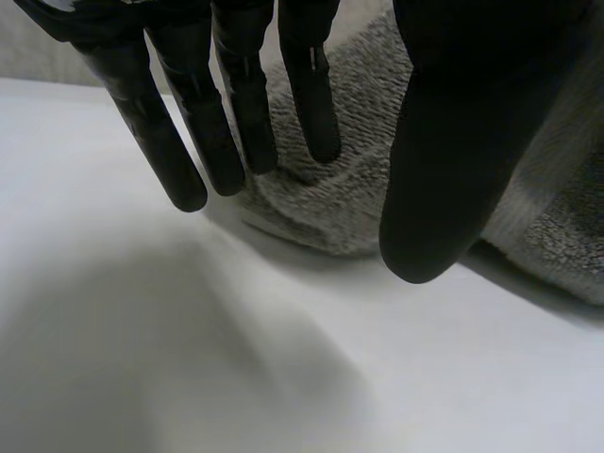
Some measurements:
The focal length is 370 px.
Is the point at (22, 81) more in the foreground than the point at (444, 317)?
No.
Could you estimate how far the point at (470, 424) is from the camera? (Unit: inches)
11.4 in.
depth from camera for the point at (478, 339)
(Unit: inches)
14.6 in.
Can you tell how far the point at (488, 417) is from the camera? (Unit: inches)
11.8 in.
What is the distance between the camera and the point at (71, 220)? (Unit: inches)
12.0 in.
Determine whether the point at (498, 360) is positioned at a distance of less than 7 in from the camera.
No.
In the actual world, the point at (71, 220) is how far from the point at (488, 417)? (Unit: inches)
15.0 in.
